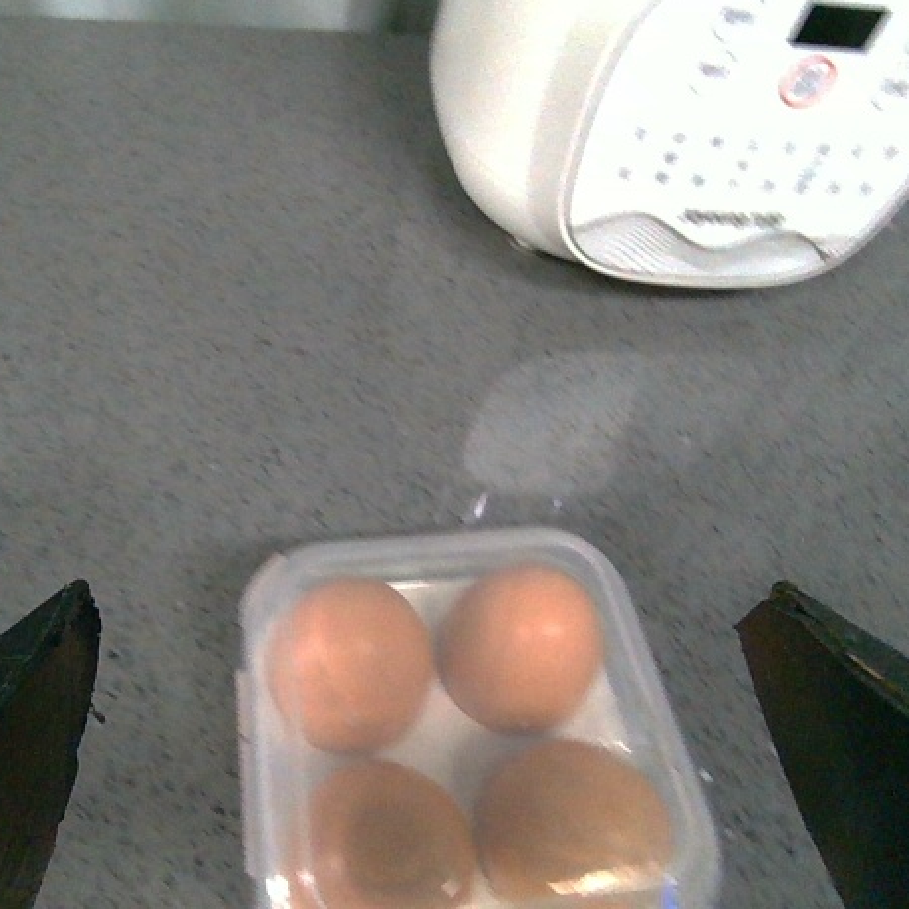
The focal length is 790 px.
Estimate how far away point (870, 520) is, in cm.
31.0
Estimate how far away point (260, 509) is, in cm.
27.7
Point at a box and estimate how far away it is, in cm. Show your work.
Position in the image: (622, 715)
Edges: (241, 718), (671, 718)
Span in pixels = 671 - 241 = 430 px
True span ≈ 10.0 cm
Distance = focal length · true span / span in pixels = 790 · 10.0 / 430 = 18.4 cm
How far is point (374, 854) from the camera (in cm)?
15.9
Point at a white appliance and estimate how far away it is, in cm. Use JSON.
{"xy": [665, 120], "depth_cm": 29.3}
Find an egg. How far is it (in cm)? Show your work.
Position in the image: (520, 640)
Edges: (520, 566), (520, 731)
Span in pixels = 731 - 566 = 165 px
True span ≈ 4.1 cm
Distance = focal length · true span / span in pixels = 790 · 4.1 / 165 = 19.6 cm
